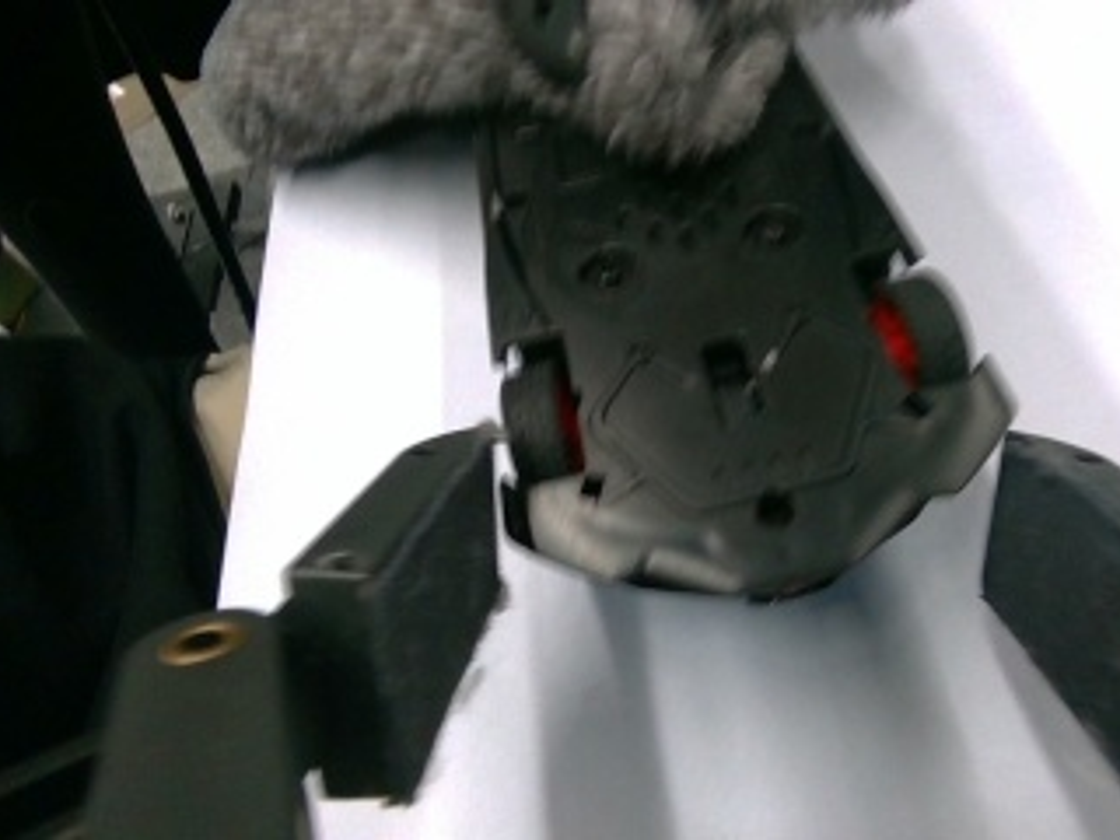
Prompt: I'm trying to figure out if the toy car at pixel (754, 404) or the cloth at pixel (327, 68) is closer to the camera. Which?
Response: The toy car.

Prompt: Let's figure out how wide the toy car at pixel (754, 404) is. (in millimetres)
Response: ~56 millimetres.

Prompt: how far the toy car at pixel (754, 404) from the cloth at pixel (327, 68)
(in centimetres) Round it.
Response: ~13 centimetres.

